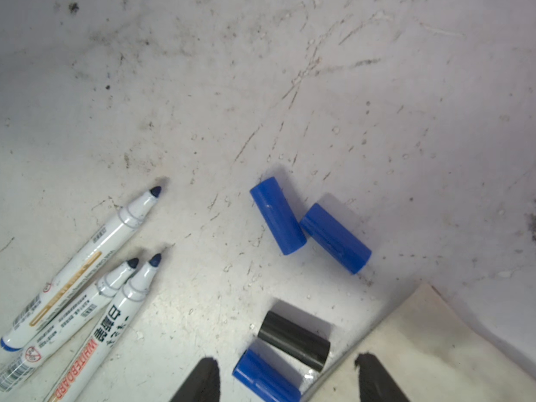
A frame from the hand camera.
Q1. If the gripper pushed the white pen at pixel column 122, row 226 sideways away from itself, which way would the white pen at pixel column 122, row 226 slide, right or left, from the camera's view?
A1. left

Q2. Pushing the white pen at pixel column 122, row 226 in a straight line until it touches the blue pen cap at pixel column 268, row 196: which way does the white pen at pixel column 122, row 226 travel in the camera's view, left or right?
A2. right

